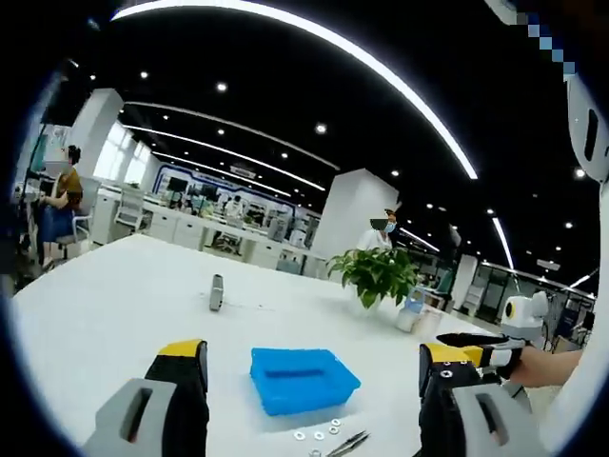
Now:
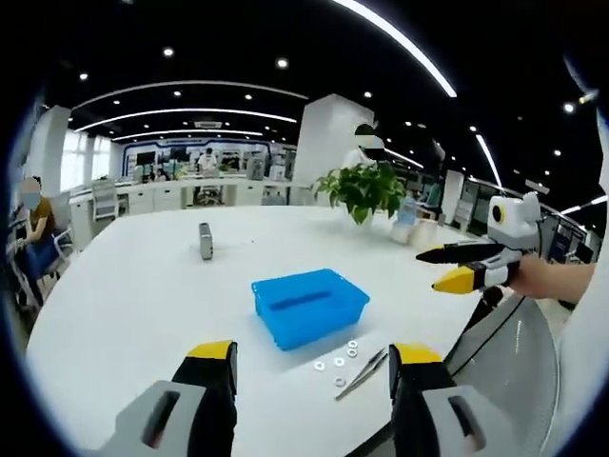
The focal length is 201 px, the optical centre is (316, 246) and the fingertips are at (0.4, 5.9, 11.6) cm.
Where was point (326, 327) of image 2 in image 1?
[313, 403]
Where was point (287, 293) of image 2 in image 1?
[284, 365]
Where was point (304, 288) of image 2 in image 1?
[300, 364]
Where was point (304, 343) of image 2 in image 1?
[290, 412]
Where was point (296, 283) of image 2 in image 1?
[294, 357]
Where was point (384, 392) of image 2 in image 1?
out of view
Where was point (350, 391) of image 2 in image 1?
out of view
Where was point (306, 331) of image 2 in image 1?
[294, 403]
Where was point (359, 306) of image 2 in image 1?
[348, 389]
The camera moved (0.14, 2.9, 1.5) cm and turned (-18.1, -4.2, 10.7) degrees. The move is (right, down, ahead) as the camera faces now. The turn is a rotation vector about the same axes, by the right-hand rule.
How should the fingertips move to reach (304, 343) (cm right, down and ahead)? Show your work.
In image 1: (290, 412)
Lens distortion: too large to triangulate
Depth by eye ~ 27.1 cm
Right of the camera ~ -1.7 cm
Down from the camera ~ 14.2 cm
Offset = (right, down, depth) - fingertips = (-1.7, 14.2, 27.1) - (0.4, 5.9, 11.6) = (-2.1, 8.3, 15.5) cm
Between the fingers? no
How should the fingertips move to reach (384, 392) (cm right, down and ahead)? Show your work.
In image 1: out of view, so can't triangulate
Depth by eye ~ 19.9 cm
Right of the camera ~ 8.9 cm
Down from the camera ~ 19.0 cm
Offset = (right, down, depth) - fingertips = (8.9, 19.0, 19.9) - (0.4, 5.9, 11.6) = (8.5, 13.1, 8.3) cm
Between the fingers? no
